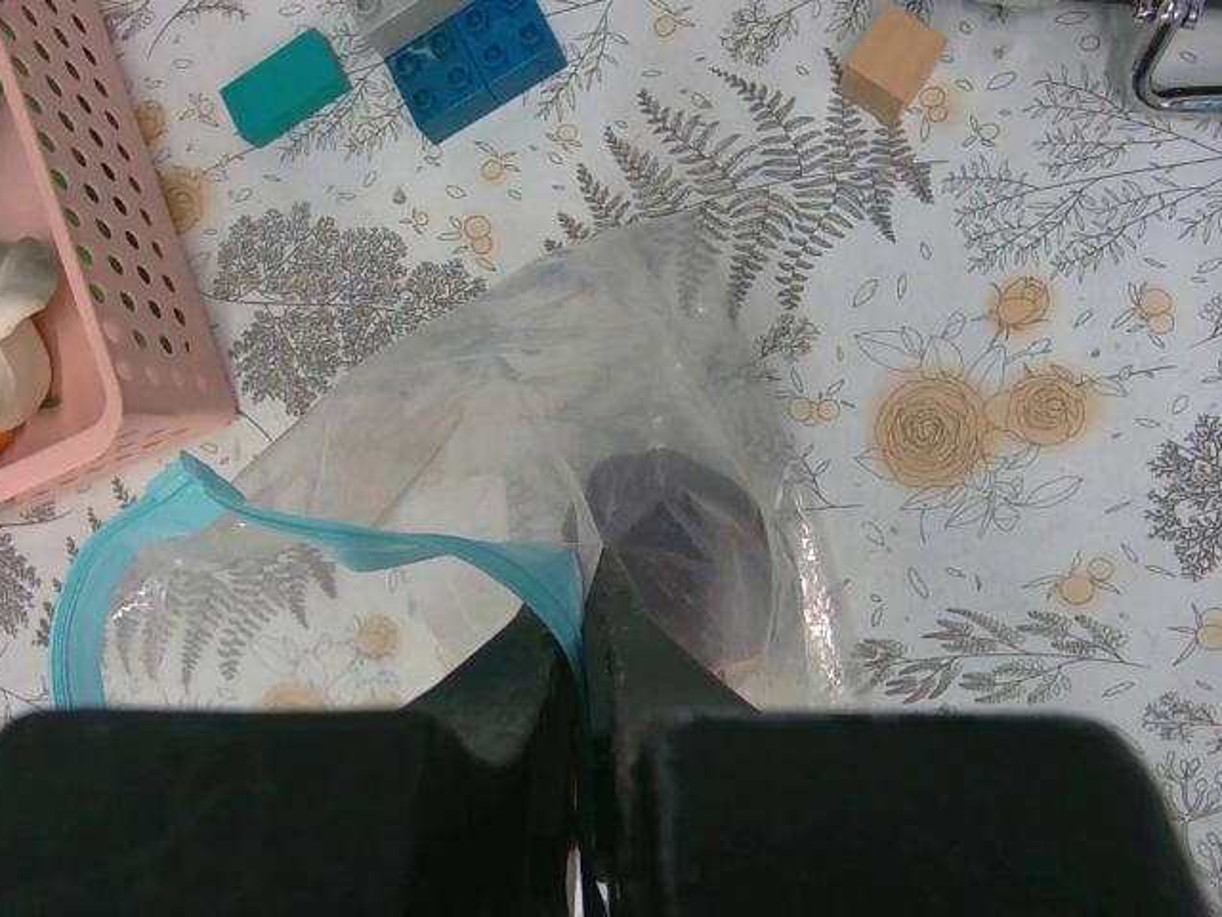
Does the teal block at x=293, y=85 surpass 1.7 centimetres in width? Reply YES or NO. YES
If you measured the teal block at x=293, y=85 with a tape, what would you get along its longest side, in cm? 5.1
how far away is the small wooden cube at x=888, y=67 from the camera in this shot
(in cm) 28.7
